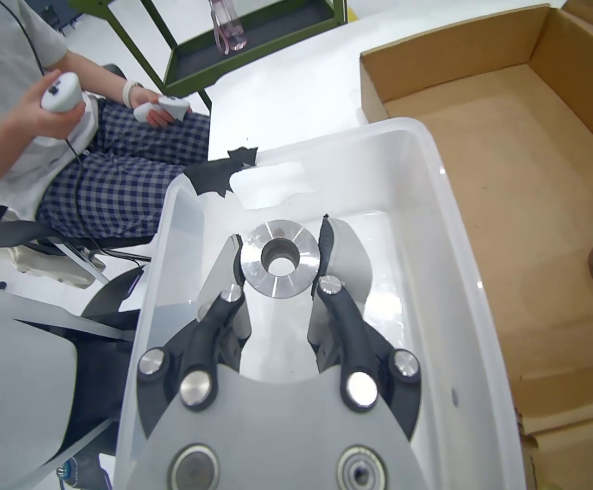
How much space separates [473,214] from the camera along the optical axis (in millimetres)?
187

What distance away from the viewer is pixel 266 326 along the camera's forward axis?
0.691 ft

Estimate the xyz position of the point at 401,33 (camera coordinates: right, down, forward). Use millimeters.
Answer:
(175, -309, 313)

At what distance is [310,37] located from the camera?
68.1 centimetres

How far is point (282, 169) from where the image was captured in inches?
6.75

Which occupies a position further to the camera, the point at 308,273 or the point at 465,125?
the point at 465,125

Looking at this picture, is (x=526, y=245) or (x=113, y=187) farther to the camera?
(x=113, y=187)

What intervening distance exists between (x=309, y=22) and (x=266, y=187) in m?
0.903

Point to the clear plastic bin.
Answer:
(430, 152)

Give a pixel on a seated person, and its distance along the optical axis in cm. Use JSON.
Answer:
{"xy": [115, 158], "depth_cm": 47.6}

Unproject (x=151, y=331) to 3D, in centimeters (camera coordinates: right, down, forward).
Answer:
(-8.8, 6.2, 14.0)

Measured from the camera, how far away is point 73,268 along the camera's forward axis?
660mm

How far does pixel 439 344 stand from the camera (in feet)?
0.477

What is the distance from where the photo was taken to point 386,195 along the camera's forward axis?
7.97 inches

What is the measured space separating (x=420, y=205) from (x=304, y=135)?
201 millimetres

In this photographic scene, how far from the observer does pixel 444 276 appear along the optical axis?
11.8 cm

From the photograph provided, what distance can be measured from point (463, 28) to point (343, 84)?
5.86 inches

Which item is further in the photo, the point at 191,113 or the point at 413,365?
the point at 191,113

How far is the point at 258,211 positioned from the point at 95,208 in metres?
0.440
